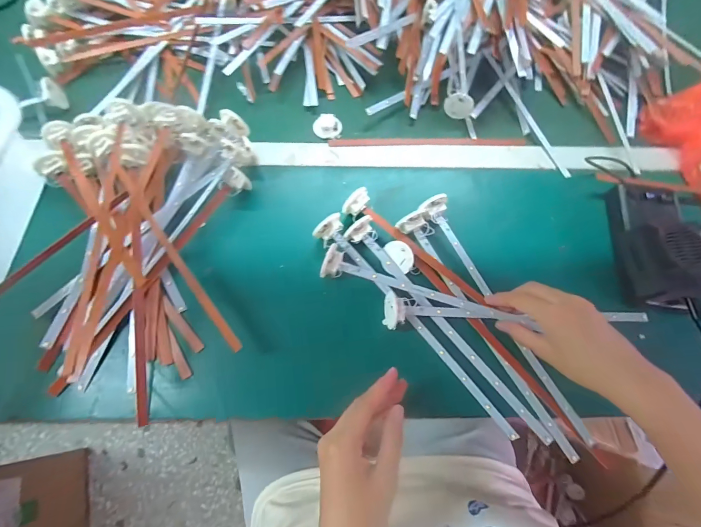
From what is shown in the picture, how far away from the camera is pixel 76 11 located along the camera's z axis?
1.628 feet

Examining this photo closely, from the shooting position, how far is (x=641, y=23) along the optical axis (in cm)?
46.5

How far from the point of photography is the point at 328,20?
1.609 feet

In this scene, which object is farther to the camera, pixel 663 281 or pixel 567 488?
pixel 567 488

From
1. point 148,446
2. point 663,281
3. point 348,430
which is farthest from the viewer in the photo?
point 148,446

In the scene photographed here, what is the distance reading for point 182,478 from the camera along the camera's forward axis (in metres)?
0.914

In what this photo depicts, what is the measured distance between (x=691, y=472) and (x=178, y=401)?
1.436ft

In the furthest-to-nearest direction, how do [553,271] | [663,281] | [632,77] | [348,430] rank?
[632,77] → [553,271] → [663,281] → [348,430]

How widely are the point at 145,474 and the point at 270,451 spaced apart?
24.96 inches

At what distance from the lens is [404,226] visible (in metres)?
0.377

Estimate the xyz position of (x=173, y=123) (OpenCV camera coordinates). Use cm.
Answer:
(-20.2, -15.9, 37.1)

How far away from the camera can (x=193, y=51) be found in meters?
0.481

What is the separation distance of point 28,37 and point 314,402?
0.644 meters

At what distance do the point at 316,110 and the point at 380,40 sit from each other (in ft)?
0.402

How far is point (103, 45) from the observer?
0.483m

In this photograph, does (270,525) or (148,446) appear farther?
(148,446)

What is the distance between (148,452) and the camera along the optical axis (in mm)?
932

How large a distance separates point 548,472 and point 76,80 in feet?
4.165

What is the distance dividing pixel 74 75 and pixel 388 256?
0.534 meters

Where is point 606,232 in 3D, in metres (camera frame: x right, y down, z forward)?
(0.317, -0.038, 0.403)

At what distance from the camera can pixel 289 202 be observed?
1.339 feet

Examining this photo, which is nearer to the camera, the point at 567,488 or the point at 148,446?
the point at 567,488

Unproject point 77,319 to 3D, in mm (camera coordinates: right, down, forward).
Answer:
(-279, 57, 333)
